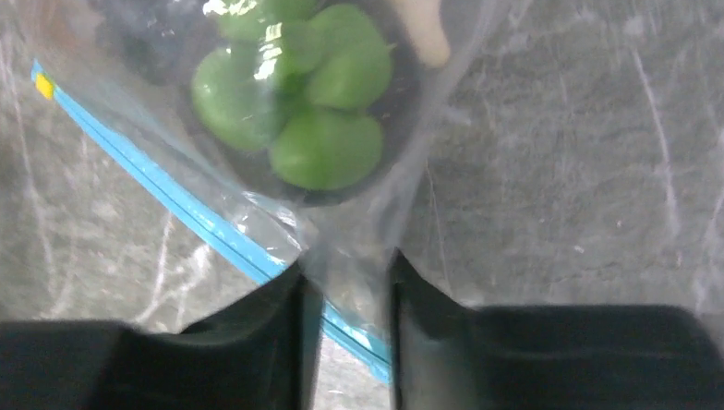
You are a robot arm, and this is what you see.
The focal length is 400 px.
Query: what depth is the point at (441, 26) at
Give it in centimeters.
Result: about 13.4 cm
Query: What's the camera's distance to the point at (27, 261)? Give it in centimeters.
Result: about 28.5 cm
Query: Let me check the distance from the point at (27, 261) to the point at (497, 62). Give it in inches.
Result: about 13.1 in
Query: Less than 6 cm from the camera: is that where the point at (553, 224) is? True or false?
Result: false
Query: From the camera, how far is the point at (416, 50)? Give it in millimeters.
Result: about 133 mm
